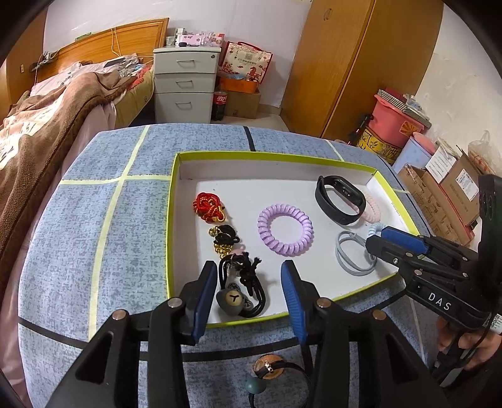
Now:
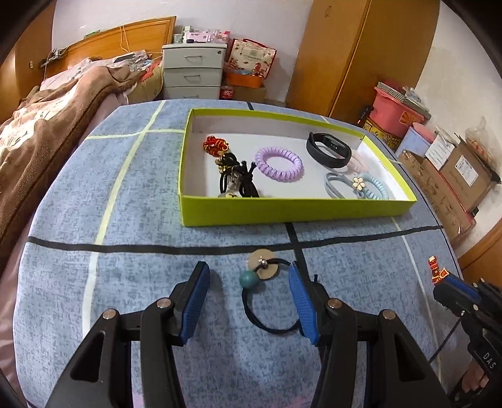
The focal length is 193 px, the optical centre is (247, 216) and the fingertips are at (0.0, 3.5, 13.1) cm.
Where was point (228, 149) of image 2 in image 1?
[225, 217]
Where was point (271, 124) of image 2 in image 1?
[274, 167]
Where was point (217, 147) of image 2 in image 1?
[212, 214]
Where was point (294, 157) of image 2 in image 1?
[303, 217]
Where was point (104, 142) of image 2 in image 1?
[79, 190]
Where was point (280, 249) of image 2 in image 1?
[286, 345]
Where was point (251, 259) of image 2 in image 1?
[256, 365]
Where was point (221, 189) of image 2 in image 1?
[221, 281]
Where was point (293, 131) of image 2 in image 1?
[300, 174]
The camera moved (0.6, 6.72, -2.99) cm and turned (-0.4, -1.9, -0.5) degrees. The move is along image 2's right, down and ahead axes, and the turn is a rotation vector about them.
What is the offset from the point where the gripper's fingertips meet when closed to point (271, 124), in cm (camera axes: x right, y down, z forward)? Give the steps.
Match in image 1: (274, 167)
Lens distortion: too large to triangulate
Depth by eye ~ 23.5 cm
Right of the camera ~ 3.1 cm
Down from the camera ~ -12.2 cm
From the fingertips = (right, down, depth) - fingertips = (3.1, -12.2, 23.5) - (0.0, 3.5, 13.1) = (3.1, -15.7, 10.4) cm
Is that point where the fingertips would close? no
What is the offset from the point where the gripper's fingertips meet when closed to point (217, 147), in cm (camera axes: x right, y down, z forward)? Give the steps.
Match in image 1: (212, 214)
Lens distortion: small
Corrected for the turn = (212, 214) rotated by (0.4, 1.9, 0.5) degrees = (219, 212)
Shift in y = 212 - 147 = 65 px
Pixels from centre = 212 - 216 = -4 px
Depth = (focal length * move down - pixels from centre * move ahead) / shift = (193 * 6.72 - (-4) * (-2.99)) / 65 = (1296.96 - 11.96) / 65 = 1285 / 65 = 19.8 cm
Right of the camera ~ -3.3 cm
Down from the camera ~ -7.4 cm
From the fingertips = (right, down, depth) - fingertips = (-3.3, -7.4, 19.8) - (0.0, 3.5, 13.1) = (-3.3, -10.9, 6.7) cm
Is that point where the fingertips would close? no
